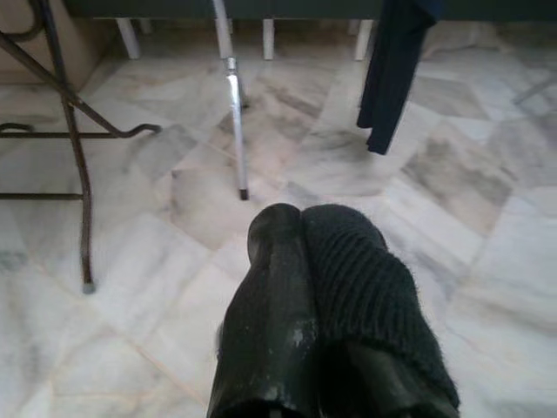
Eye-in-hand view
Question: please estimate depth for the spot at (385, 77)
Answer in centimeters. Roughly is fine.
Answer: Approximately 79 cm

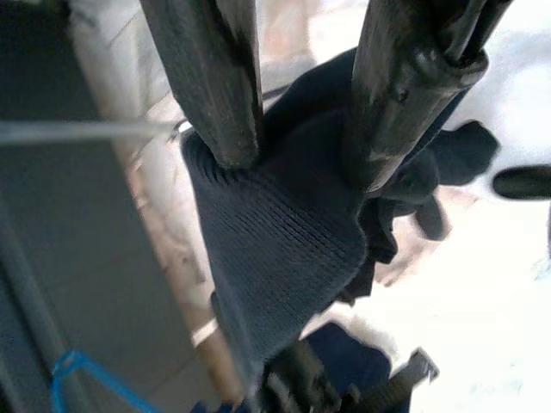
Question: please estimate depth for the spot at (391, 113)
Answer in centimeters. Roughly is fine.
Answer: Approximately 7 cm

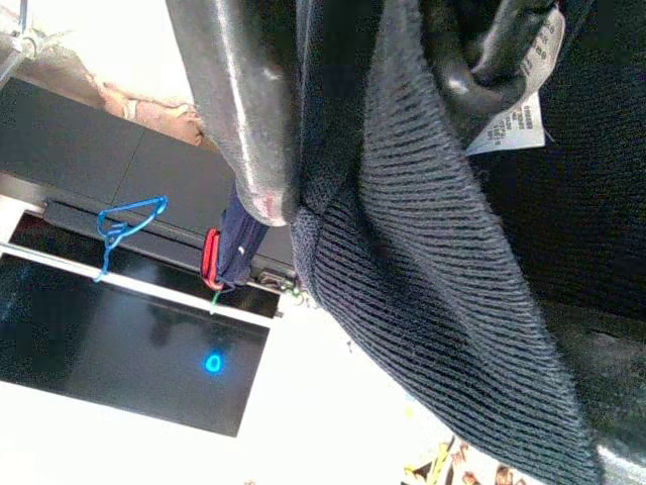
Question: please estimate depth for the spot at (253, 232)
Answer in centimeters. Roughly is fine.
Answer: Approximately 89 cm

